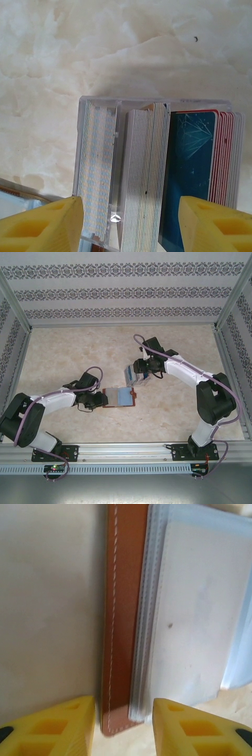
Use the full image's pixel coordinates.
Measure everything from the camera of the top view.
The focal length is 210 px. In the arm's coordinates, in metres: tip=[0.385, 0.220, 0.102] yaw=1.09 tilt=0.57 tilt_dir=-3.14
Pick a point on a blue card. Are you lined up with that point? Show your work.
Blue card: pixel (192, 158)
Where the gripper would land: (142, 193)
Gap right in the picture: about 0.026 m
Gap up in the picture: about 0.021 m
Picture right, in the arm's axes = (cos(yaw), sin(yaw)) = (cos(1.09), sin(1.09)) = (0.462, 0.887)
Picture up, in the arm's axes = (-sin(yaw), cos(yaw)) = (-0.887, 0.462)
Move = gap right * picture right + gap up * picture up = 0.026 * (0.462, 0.887) + 0.021 * (-0.887, 0.462) = (-0.007, 0.033) m
Target = tip + move = (0.385, 0.220) + (-0.007, 0.033) = (0.378, 0.253) m
Distance to move = sqrt((-0.007)^2 + 0.033^2) = 0.034 m
Lined up (within 0.02 m)? 0.034 >= 0.02, so no
